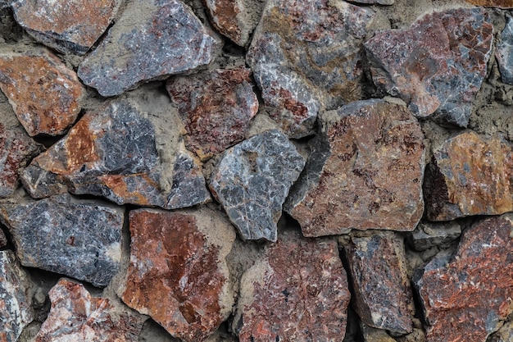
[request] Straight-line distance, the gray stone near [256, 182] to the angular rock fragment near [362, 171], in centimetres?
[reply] 18.6 cm
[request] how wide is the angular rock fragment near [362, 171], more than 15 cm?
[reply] yes
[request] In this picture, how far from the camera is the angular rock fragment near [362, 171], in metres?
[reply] 1.494 m
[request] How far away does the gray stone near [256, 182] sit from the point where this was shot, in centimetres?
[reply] 147.3 cm
